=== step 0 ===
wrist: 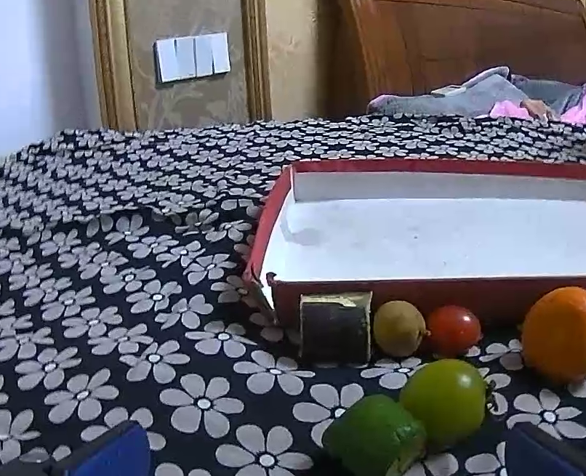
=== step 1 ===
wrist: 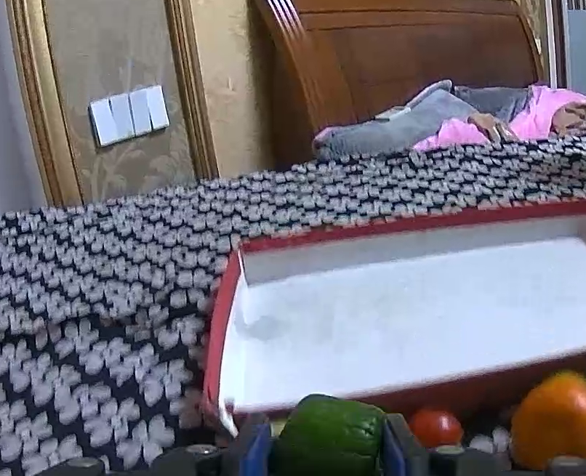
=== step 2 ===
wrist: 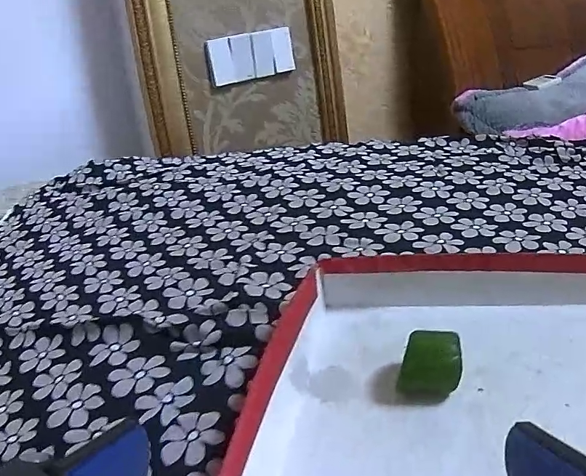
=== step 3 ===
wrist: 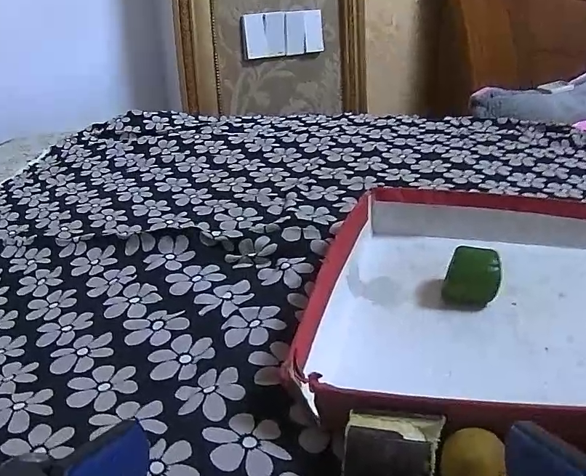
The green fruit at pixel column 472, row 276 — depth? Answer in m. 0.285 m
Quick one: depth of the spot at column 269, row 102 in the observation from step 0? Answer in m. 1.251 m
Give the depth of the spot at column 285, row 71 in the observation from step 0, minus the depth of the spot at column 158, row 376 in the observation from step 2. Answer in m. 0.999 m
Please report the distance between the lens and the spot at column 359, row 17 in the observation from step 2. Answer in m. 1.128 m
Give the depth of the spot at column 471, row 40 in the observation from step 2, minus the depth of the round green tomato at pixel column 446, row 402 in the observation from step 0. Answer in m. 0.974 m
